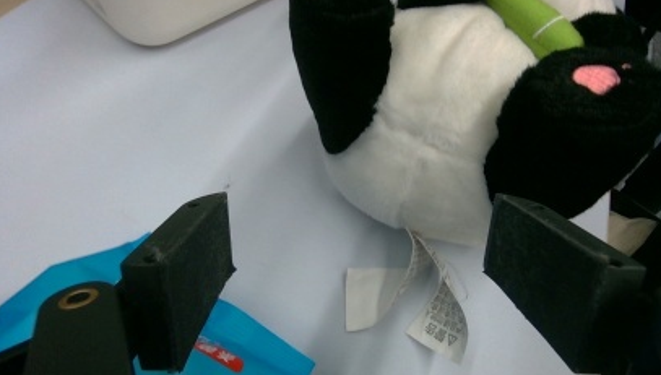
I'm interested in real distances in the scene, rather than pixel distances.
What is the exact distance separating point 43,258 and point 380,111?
21.2 cm

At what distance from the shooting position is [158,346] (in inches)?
2.68

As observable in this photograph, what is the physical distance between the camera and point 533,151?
4.95 inches

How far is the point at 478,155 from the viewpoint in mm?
148

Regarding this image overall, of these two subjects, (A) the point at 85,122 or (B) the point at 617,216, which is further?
(B) the point at 617,216

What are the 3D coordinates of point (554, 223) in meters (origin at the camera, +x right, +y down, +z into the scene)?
(0.051, 0.008, 0.080)

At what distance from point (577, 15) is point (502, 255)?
0.165 meters

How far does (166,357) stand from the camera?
6.9cm

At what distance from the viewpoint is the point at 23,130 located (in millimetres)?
247

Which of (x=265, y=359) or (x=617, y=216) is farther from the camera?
(x=617, y=216)

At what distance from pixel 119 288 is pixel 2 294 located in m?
0.195

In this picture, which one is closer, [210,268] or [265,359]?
[210,268]

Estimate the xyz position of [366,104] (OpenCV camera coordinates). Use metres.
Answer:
(0.016, -0.038, 0.160)

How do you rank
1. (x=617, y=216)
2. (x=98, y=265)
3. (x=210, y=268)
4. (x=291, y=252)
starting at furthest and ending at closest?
(x=617, y=216) > (x=291, y=252) > (x=98, y=265) > (x=210, y=268)

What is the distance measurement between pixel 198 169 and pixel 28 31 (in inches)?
8.36

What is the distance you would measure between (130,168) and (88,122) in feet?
0.181

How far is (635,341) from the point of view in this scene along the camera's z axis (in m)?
0.065

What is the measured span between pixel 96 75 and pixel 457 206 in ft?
0.936

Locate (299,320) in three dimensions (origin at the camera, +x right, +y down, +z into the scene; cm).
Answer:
(-1.7, 7.5, 19.6)

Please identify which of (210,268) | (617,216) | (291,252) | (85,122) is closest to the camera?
(210,268)

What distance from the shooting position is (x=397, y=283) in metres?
0.209

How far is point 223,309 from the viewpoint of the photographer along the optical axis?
0.165 m

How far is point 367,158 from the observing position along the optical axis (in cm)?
17.0
